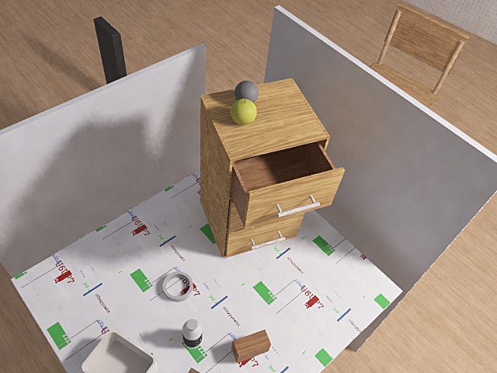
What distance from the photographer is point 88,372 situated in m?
1.203

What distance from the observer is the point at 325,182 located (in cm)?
116.8

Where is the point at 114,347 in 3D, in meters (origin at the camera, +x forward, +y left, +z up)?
(1.319, 0.389, -0.467)

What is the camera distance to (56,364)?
2.032 m

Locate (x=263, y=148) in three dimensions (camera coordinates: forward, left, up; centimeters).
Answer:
(116.3, -3.9, 9.6)

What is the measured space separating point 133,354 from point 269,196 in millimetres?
630

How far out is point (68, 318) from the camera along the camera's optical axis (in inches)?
53.56

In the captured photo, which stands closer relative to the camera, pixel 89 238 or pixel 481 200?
pixel 481 200

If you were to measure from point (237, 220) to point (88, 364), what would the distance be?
0.566 m

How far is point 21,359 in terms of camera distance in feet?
6.665

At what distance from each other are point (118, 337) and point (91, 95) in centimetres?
77.8

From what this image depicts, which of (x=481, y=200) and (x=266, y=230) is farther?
(x=266, y=230)

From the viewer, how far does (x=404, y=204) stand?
1425 millimetres

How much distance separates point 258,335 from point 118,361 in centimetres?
40.8

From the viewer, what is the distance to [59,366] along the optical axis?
202.8cm

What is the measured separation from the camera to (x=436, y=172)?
1.266 metres
